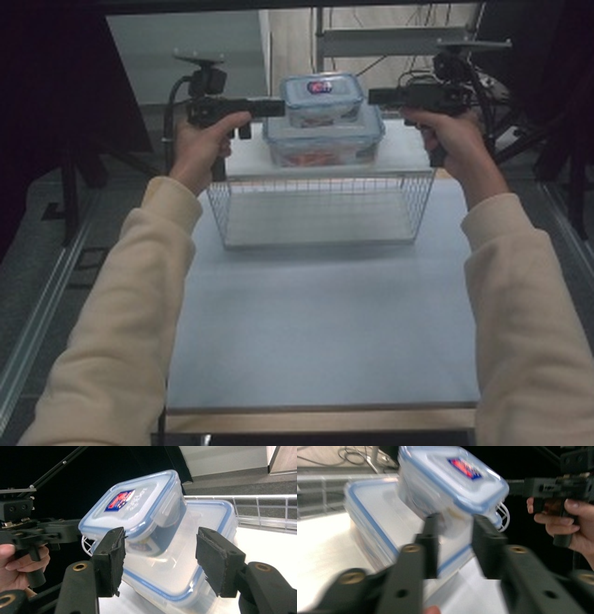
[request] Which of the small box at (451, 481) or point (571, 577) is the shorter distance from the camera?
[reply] point (571, 577)
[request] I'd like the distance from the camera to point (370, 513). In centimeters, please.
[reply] 13.6 cm
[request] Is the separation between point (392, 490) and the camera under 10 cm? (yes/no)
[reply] no
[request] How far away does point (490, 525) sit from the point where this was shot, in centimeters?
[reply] 9.6 cm
